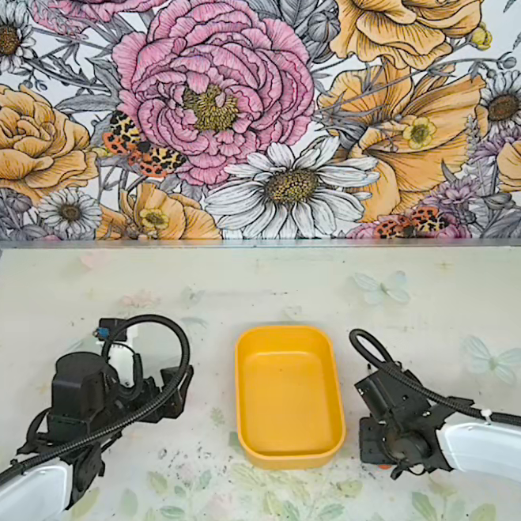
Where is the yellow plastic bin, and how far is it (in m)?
(289, 407), 0.996 m
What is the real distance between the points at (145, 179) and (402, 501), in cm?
73.3
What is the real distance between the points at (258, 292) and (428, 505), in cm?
48.4
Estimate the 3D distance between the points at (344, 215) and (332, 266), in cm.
10.8
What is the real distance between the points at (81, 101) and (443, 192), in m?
0.702
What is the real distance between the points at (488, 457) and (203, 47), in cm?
73.8
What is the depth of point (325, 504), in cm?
89.6
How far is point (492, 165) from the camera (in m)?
1.139
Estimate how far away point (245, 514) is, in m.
0.888
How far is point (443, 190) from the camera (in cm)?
118.4
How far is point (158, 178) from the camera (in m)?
1.160
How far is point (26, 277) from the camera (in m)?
1.203
